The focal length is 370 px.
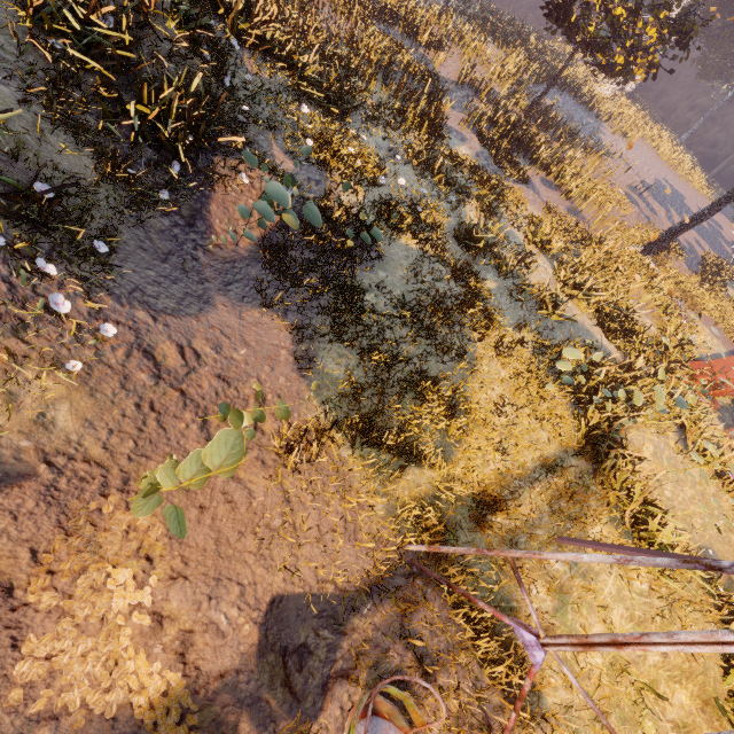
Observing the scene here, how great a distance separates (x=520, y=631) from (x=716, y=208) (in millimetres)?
23932

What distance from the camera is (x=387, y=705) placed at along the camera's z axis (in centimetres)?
457

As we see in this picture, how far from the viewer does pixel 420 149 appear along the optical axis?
14820 millimetres

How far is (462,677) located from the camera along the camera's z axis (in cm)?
537

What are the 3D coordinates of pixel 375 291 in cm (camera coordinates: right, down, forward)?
(23, -203, 994)

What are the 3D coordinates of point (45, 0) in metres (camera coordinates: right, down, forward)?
(-5.55, -6.32, 6.33)

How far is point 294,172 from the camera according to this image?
10.8 metres

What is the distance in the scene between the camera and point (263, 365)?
7527 millimetres

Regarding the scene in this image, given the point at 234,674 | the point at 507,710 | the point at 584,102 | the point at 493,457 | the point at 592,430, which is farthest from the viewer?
the point at 584,102

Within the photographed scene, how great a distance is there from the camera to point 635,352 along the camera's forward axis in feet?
45.7

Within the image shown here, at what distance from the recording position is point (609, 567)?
7.29 meters

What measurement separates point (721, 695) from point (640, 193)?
101 ft

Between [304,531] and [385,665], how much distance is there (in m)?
2.15

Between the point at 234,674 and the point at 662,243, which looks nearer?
the point at 234,674

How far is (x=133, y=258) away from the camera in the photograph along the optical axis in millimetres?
6668

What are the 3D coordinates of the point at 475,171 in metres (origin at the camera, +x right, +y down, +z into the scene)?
(5.04, -9.10, 17.08)

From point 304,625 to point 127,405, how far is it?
4.08 metres

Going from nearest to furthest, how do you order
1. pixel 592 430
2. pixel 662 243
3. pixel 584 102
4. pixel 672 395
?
pixel 592 430, pixel 672 395, pixel 662 243, pixel 584 102

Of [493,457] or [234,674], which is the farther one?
[493,457]

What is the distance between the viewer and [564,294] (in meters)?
12.7

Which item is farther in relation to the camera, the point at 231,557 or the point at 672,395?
the point at 672,395

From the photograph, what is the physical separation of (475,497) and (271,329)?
5.75m

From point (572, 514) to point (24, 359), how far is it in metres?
9.85
